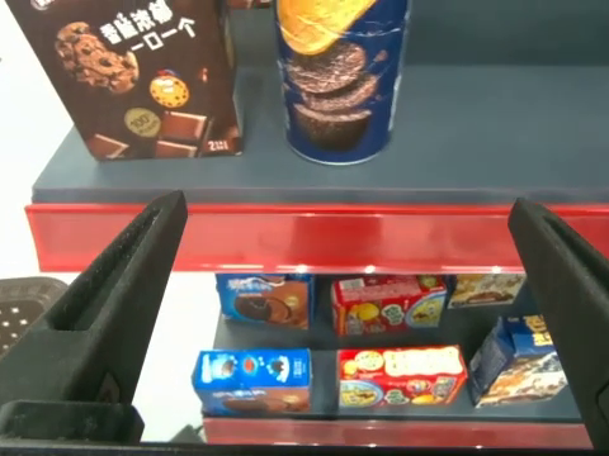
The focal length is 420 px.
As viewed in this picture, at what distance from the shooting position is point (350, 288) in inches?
19.35

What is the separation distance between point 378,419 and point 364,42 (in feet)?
1.460

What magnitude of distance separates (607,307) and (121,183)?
195mm

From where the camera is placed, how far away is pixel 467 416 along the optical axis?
1.554ft

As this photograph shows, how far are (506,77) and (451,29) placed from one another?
6.9 cm

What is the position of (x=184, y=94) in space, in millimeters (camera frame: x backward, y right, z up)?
(-182, -53, 59)

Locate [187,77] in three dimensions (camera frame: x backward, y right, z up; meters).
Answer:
(-0.176, -0.050, 0.064)

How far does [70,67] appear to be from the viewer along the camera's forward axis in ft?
0.560

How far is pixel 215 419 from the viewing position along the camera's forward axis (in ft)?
1.578

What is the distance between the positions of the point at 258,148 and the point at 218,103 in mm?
34

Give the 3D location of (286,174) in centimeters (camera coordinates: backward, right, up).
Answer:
(-20.1, -0.9, 2.6)

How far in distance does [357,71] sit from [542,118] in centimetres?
12.9

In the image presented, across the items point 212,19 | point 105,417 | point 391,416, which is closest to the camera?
point 105,417

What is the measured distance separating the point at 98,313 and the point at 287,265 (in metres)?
0.128

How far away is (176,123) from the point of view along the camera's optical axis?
0.194 m

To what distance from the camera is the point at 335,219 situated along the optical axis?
7.63 inches

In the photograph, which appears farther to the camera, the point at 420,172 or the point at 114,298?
the point at 420,172

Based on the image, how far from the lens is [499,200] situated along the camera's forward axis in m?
0.192

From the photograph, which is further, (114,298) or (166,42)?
(166,42)

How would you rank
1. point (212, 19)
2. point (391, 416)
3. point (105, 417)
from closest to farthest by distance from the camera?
point (105, 417)
point (212, 19)
point (391, 416)

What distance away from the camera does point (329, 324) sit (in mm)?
541

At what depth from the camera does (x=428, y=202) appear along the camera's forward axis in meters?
0.193

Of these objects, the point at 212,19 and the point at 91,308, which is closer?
the point at 91,308
